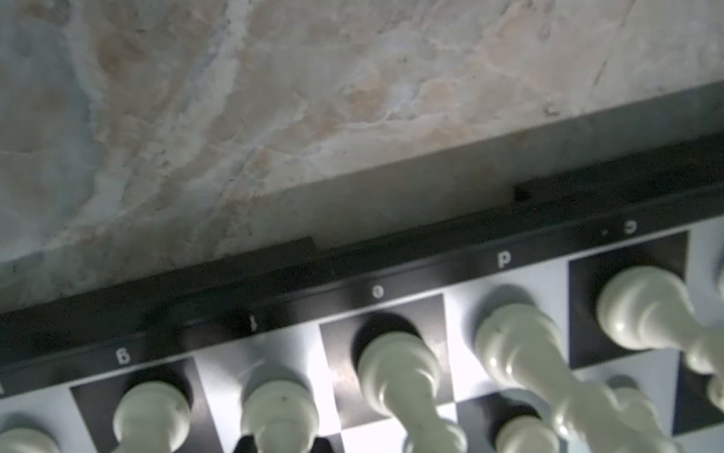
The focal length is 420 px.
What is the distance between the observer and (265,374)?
0.105 meters

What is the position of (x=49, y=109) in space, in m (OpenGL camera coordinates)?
(-0.074, 0.026, -0.088)

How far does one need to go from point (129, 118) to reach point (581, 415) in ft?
0.369

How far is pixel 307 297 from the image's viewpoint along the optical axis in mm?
101

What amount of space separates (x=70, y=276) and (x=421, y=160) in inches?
3.84

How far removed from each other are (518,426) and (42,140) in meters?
0.142

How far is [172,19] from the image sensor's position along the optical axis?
0.090m

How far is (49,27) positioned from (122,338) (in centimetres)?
6.9

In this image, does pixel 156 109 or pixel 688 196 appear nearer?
pixel 156 109

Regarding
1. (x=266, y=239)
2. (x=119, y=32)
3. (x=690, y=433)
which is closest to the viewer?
(x=119, y=32)

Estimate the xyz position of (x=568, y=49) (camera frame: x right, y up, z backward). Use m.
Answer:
(0.050, 0.042, -0.117)

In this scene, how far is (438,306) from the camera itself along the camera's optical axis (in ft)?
0.363

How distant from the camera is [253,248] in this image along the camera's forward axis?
0.112 metres

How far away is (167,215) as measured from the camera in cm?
10.3

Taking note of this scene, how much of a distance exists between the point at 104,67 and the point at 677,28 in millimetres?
143

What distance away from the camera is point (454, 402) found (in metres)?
0.122

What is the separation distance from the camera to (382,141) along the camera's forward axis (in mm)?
112

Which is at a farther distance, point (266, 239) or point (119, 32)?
point (266, 239)

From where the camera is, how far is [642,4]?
119 mm

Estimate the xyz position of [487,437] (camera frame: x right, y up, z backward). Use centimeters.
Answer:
(3.3, -5.5, -12.8)

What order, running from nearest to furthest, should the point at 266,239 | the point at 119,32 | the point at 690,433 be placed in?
the point at 119,32 < the point at 266,239 < the point at 690,433

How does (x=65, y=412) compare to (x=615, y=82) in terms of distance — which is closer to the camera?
(x=65, y=412)

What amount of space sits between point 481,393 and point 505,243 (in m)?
0.040
